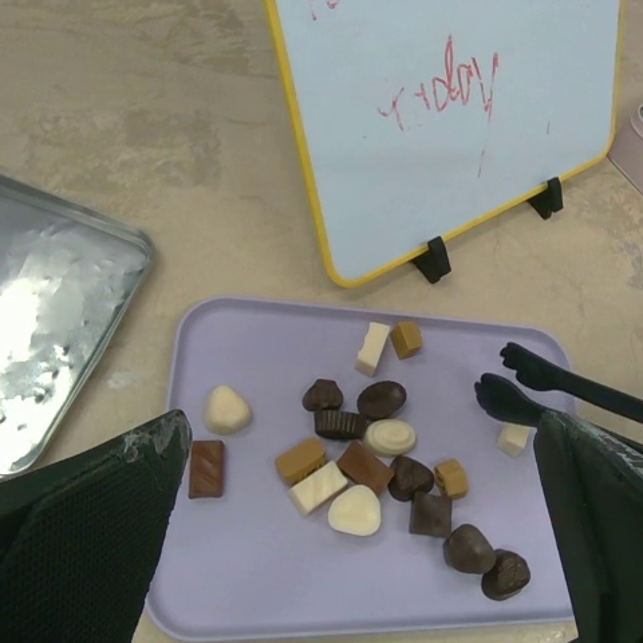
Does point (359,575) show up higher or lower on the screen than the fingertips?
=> lower
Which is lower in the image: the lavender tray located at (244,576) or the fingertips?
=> the lavender tray located at (244,576)
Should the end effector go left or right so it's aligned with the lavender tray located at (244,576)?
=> left
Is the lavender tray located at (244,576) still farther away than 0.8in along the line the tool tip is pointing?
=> yep
